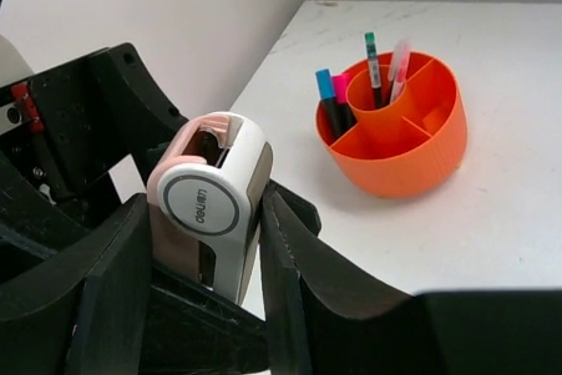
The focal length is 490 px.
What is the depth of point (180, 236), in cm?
13.9
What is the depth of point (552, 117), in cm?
51.1
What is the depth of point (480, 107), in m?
0.561
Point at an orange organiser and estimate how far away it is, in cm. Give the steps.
Position in the image: (405, 145)
Edge pixels: (322, 137), (464, 116)
Span in the image = √((464 − 322)² + (137 − 116)²) = 144 px
Real span ≈ 14.3 cm
Depth = focal length × real span / span in the image = 490 × 14.3 / 144 = 48.7 cm
